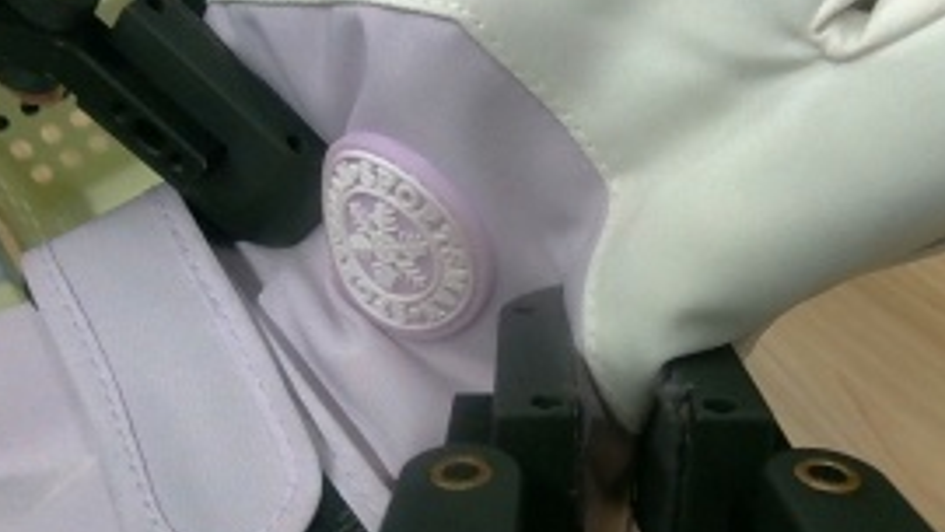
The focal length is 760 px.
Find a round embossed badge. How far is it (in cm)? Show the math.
Pixel: (404, 246)
Endpoints: (344, 138), (446, 329)
Size in the image = sqrt((446 - 344)^2 + (329 - 138)^2) = 217 px
Actual size: about 2.8 cm
Depth = focal length * actual size / size in the image = 760 * 2.8 / 217 = 9.8 cm
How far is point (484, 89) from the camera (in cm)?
8.6
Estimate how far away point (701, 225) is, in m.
0.08
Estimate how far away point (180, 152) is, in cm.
10.3
